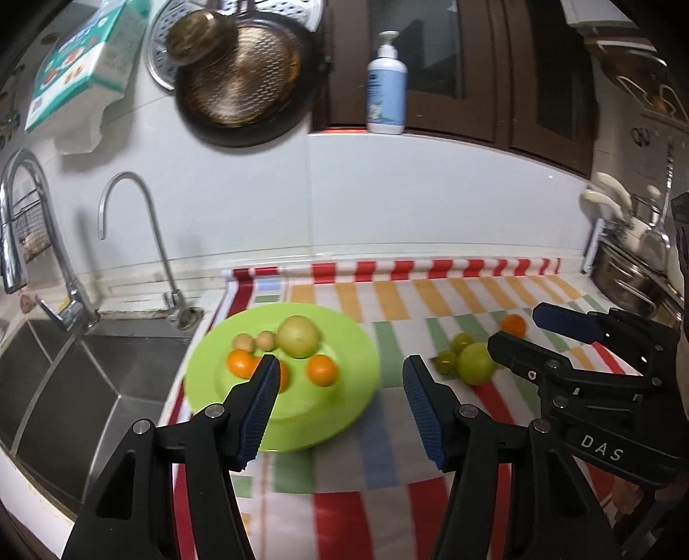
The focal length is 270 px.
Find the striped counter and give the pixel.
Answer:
[388,470]

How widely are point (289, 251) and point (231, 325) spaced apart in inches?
6.68

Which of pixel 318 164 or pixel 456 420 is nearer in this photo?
pixel 456 420

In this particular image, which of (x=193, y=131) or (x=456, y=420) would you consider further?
(x=193, y=131)

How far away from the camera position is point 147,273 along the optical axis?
0.421 m

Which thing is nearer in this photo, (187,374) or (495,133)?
(187,374)

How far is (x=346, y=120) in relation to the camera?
15.31 inches

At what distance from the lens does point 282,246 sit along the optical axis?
0.439 metres

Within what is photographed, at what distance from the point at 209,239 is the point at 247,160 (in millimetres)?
154

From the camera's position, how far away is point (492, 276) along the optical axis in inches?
18.79

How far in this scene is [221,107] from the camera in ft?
0.871

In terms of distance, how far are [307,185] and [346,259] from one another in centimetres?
13.9

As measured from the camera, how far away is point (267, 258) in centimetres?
44.5

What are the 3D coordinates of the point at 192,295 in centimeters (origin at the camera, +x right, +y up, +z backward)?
(-27.3, -0.5, -43.2)

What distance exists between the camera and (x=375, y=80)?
309mm

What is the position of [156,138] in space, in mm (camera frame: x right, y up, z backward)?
(-305, 254, -301)

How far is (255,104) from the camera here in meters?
0.272

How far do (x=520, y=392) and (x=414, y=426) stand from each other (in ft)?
0.475
